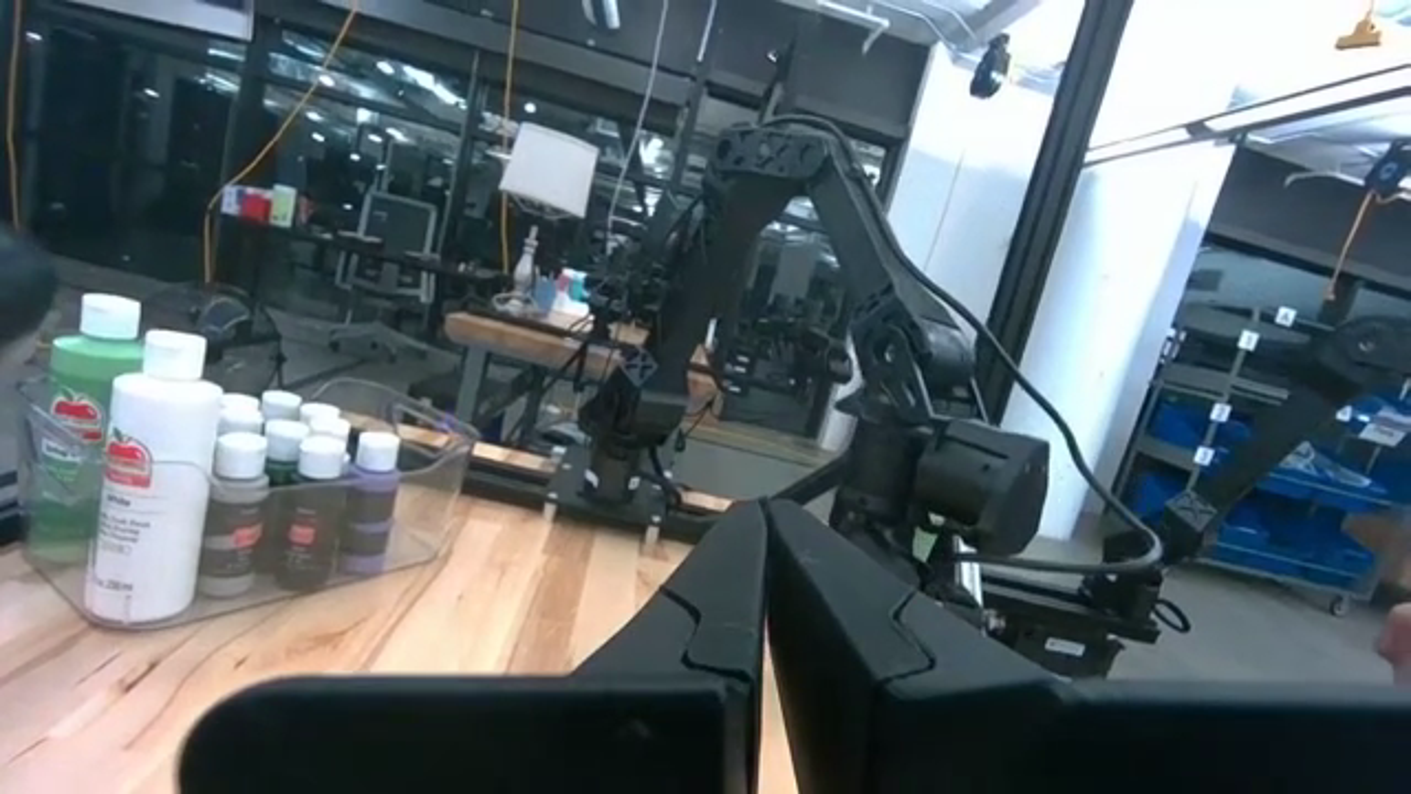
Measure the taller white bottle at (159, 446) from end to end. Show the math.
Physical span ≈ 16.4 cm
Opposite edges: (136, 623), (175, 335)
Apparent span = √((175 − 136)² + (623 − 335)²) = 291 px
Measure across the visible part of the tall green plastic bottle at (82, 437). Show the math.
Physical span ≈ 15.9 cm
Opposite edges: (62, 563), (106, 297)
Apparent span = √((106 − 62)² + (563 − 297)²) = 270 px
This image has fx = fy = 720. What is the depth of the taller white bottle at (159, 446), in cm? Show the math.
Distance from the camera = focal length × physical span / apparent span = 720 × 16.4 / 291 = 40.6 cm
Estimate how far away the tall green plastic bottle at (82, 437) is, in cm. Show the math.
Distance from the camera = focal length × physical span / apparent span = 720 × 15.9 / 270 = 42.4 cm
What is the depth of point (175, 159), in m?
3.727
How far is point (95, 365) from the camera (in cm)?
41.3
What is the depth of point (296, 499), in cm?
45.0
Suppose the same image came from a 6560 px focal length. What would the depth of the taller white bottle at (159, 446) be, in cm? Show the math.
Distance from the camera = focal length × physical span / apparent span = 6560 × 16.4 / 291 = 369.7 cm
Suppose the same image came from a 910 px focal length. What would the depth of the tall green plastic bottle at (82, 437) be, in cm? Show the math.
Distance from the camera = focal length × physical span / apparent span = 910 × 15.9 / 270 = 53.6 cm
